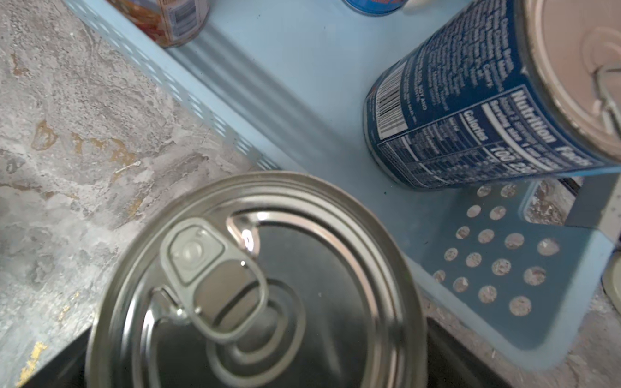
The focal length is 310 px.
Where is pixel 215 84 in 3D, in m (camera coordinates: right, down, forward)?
(-0.061, -0.066, 0.186)

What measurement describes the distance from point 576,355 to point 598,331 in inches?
1.01

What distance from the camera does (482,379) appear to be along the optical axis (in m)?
0.082

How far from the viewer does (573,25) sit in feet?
0.389

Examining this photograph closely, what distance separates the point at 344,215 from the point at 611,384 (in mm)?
288

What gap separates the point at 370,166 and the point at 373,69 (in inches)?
2.56

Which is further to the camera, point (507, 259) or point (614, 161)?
point (507, 259)

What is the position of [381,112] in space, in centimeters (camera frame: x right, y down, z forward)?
(4.1, -4.7, 19.0)

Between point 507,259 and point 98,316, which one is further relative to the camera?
point 507,259

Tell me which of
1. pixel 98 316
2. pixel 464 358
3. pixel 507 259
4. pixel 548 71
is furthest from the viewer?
pixel 507 259

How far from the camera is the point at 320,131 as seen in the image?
206 millimetres

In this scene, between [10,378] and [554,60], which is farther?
[10,378]

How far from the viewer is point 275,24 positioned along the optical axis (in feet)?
0.656

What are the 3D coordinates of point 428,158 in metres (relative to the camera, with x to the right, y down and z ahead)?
(0.061, -0.019, 0.172)

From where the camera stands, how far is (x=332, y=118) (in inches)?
8.23

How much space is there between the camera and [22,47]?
156 millimetres

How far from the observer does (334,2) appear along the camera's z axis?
8.44 inches

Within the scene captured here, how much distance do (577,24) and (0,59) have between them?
27.9 centimetres

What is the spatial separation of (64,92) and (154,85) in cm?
5.2

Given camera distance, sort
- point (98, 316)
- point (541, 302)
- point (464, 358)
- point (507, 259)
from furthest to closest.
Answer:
point (507, 259) → point (541, 302) → point (464, 358) → point (98, 316)

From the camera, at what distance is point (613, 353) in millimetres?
262

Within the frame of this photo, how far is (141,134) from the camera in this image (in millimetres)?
174

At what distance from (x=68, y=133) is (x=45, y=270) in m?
0.073
